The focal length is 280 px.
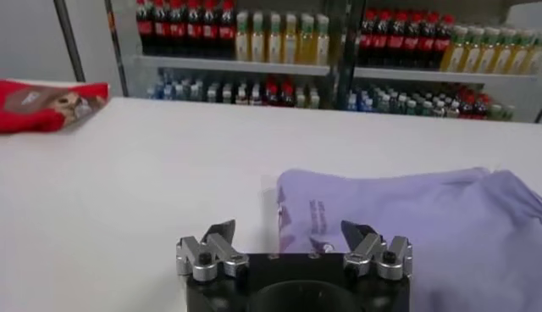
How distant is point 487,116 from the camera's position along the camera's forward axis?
1.412 metres

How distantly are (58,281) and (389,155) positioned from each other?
42.1 centimetres

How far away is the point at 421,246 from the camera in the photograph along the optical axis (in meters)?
0.271

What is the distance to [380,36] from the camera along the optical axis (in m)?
1.248

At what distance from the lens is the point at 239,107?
0.564 metres

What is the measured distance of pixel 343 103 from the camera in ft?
4.229

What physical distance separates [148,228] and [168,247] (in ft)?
0.116

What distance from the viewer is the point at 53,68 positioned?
1.894 meters

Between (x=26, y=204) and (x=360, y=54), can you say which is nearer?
(x=26, y=204)

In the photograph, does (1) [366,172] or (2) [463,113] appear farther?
(2) [463,113]

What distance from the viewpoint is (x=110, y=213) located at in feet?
0.958

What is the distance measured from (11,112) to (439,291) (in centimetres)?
60.9

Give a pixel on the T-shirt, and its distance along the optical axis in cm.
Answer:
(406,220), 30.0 cm

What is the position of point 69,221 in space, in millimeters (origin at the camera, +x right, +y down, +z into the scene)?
(-204, 62, 279)

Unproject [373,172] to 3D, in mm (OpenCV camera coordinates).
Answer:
(141, 17, 386)

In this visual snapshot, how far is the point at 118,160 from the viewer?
378 millimetres

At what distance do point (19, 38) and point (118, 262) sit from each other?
2329mm

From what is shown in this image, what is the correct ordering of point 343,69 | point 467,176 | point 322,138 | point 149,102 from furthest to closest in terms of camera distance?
point 343,69
point 149,102
point 322,138
point 467,176
